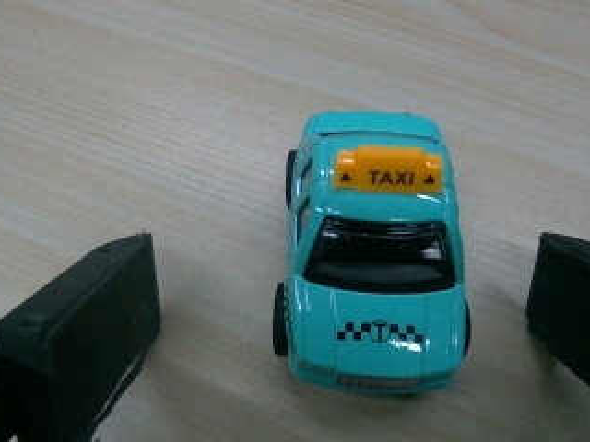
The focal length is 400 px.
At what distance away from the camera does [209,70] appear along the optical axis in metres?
0.141

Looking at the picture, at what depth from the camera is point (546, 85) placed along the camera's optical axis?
13.3 cm

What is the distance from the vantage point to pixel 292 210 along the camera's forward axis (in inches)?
3.09

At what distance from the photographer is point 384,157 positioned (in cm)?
7.3

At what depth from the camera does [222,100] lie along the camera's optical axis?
13.4 cm

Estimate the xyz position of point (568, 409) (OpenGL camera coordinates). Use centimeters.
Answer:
(6.1, -4.2, -8.7)

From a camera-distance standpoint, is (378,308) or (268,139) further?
(268,139)

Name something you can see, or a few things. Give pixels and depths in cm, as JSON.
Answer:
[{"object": "turquoise toy taxi", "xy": [375, 253], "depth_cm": 7.6}]

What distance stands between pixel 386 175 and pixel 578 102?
9.9 centimetres

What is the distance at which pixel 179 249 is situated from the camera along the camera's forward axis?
0.357ft

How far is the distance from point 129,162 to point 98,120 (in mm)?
22

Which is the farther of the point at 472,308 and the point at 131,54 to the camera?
the point at 131,54

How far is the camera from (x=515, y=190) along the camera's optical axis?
11.4 centimetres

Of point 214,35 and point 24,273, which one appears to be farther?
point 214,35

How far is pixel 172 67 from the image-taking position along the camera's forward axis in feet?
0.465

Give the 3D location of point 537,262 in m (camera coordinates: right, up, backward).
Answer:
(0.050, -0.008, -0.080)

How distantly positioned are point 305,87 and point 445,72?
4.9cm
